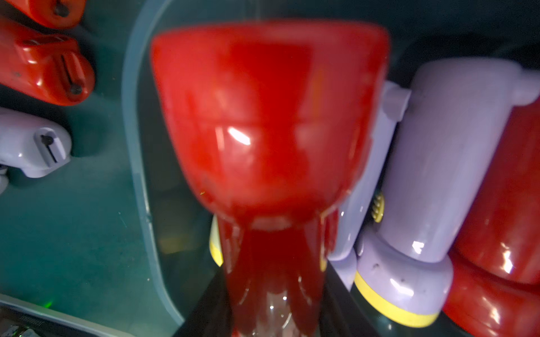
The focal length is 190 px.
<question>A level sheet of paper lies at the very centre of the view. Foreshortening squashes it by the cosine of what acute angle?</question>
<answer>About 23°.</answer>
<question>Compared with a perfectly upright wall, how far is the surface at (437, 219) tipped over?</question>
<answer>About 87°.</answer>
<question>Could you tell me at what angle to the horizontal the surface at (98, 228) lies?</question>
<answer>About 0°.</answer>
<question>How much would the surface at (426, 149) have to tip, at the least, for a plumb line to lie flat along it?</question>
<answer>About 61°.</answer>
